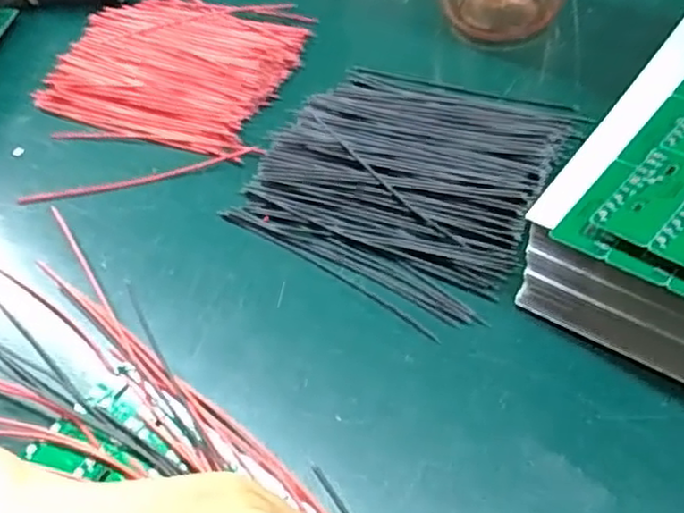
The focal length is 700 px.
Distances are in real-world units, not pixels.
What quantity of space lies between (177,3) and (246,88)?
10.6 centimetres

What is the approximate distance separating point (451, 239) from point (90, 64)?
22.8 cm

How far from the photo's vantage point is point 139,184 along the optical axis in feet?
1.08

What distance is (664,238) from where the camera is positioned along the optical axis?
223 mm

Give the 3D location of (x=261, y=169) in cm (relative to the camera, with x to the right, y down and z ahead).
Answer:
(-3.7, -4.0, 32.2)

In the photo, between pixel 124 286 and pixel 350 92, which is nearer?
pixel 124 286

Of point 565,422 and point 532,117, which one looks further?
point 532,117

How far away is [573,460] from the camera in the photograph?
227mm

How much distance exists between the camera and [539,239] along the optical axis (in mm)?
254

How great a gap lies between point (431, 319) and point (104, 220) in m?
0.15

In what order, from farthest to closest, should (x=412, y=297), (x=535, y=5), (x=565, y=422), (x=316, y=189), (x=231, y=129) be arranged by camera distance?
(x=535, y=5)
(x=231, y=129)
(x=316, y=189)
(x=412, y=297)
(x=565, y=422)

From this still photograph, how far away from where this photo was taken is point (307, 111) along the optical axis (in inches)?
13.43

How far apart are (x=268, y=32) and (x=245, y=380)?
0.22 metres

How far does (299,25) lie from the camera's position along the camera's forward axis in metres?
0.40

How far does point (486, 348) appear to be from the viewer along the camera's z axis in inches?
10.18

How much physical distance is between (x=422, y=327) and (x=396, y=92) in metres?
0.14

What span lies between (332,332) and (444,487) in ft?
0.24

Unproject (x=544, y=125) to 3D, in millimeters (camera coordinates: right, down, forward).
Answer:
(94, -60, 324)

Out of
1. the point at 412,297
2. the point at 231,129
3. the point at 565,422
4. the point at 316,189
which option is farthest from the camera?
the point at 231,129

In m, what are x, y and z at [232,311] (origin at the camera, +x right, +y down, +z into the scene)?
(-0.043, 0.022, 0.277)

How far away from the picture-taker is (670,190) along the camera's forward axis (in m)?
0.24

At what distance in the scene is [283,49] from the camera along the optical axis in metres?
0.38
